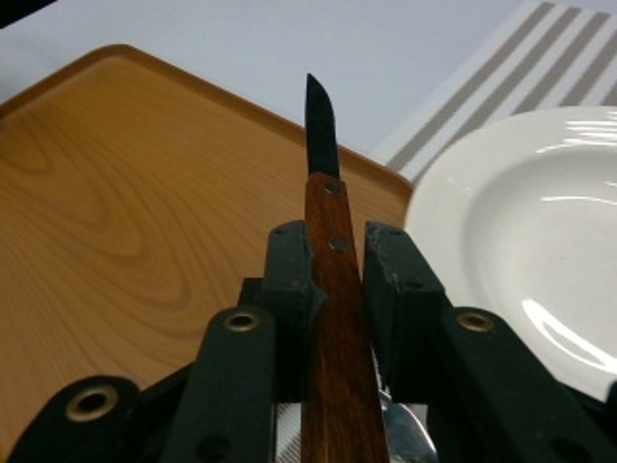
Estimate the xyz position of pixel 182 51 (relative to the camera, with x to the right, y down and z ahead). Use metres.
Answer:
(-0.128, -0.183, 0.422)

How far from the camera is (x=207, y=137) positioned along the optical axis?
0.328 m

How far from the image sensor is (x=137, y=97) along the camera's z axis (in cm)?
37.5

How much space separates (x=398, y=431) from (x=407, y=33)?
1.114ft

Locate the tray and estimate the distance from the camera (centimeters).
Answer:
[83,193], 30.7 centimeters

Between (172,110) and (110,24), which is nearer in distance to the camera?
(172,110)

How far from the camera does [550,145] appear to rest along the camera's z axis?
24.5 cm

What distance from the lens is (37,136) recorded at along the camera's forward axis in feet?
1.181

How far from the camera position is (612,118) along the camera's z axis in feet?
0.809

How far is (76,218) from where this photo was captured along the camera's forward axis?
0.963 feet

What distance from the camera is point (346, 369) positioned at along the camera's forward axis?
0.075m

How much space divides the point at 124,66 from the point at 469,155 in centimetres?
34.5

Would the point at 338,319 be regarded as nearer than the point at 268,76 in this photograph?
Yes

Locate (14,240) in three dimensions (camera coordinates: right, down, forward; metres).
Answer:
(-0.207, 0.006, 0.290)

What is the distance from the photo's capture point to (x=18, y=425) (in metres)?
0.213

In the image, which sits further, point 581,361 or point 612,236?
point 612,236

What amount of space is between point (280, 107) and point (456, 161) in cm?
16.4

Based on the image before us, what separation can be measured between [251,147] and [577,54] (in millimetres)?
269

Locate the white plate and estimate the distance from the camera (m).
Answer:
(587, 222), 0.235 m

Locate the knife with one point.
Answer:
(322,136)
